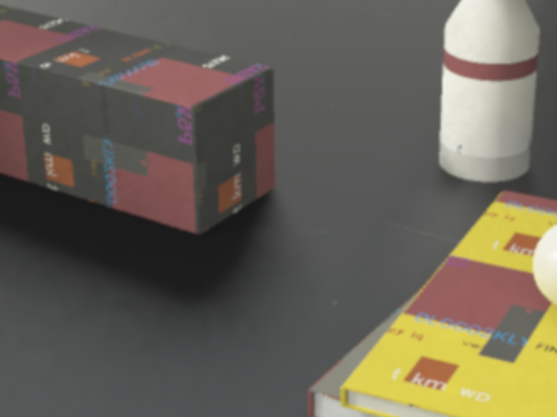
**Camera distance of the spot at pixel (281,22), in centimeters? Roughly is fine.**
Approx. 104 cm.

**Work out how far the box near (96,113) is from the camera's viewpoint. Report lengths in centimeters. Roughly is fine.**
Approx. 73 cm.

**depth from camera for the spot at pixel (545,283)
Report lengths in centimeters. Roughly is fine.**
Approx. 58 cm.

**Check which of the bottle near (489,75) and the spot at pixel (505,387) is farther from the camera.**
The bottle near (489,75).

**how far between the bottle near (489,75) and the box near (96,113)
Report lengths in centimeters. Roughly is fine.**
Approx. 21 cm.

